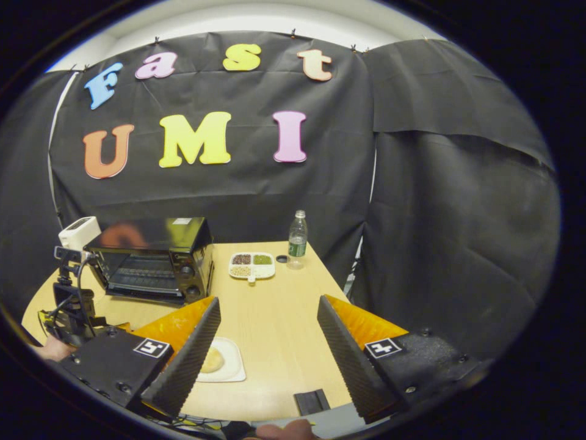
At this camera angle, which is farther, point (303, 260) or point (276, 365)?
point (303, 260)

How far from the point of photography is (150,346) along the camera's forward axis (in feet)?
0.169

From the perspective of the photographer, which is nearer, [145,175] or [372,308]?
[145,175]

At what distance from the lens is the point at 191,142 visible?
77.7cm

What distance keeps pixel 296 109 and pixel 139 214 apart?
100.0cm

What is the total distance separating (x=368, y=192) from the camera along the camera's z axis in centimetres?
107.5

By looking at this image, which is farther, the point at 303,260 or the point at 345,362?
the point at 303,260

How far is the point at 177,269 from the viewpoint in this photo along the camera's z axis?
1.251 ft

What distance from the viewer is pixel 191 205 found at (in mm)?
847

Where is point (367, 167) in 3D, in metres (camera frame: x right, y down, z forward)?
(0.426, -0.332, 1.020)

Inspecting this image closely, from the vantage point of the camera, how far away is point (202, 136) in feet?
2.586

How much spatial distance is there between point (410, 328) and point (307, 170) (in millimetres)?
1046

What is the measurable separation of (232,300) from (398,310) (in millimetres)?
824

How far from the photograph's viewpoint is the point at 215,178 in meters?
0.861

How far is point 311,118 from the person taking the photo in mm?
887

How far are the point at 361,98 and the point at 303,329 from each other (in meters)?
1.283

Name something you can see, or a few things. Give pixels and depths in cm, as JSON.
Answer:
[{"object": "bun", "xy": [211, 361], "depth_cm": 26.4}]

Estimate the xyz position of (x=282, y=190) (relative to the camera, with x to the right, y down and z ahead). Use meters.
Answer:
(-0.050, -0.161, 0.954)
